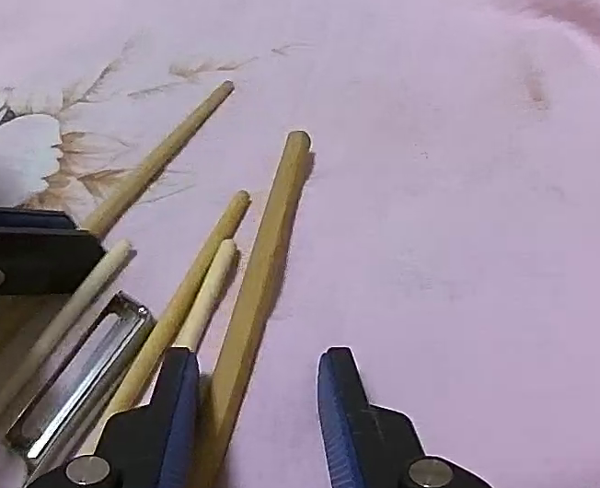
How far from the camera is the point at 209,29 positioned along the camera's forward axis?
23.0 cm

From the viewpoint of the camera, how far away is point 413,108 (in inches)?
7.23

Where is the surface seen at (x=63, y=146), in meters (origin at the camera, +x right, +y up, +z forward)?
(-0.086, 0.035, 0.193)

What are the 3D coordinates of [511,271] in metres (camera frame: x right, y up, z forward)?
(0.055, -0.007, 0.140)

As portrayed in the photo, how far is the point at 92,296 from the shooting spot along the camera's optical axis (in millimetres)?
152

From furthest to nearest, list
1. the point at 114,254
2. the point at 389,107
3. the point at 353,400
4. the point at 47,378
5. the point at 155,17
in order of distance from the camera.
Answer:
the point at 155,17
the point at 389,107
the point at 114,254
the point at 47,378
the point at 353,400

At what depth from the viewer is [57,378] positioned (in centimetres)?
13.4

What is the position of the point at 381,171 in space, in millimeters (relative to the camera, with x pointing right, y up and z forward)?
(25, 21, 168)

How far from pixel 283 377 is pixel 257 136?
0.286 feet

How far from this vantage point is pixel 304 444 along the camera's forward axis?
4.68 inches

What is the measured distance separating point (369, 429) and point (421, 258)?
0.210 feet

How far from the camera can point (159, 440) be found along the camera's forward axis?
0.285 feet

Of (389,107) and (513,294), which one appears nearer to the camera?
(513,294)

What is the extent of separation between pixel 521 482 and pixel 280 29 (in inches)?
7.51

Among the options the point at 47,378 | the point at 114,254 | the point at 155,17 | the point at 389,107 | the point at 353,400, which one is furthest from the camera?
the point at 155,17

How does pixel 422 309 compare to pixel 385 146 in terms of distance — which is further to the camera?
pixel 385 146

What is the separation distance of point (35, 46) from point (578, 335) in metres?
0.26

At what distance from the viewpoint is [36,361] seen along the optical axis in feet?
0.46

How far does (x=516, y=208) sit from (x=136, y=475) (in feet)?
0.40

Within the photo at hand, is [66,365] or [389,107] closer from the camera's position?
[66,365]

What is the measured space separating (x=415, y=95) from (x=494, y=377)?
0.342 feet

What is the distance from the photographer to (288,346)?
13.6cm

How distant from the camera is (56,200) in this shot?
179 millimetres
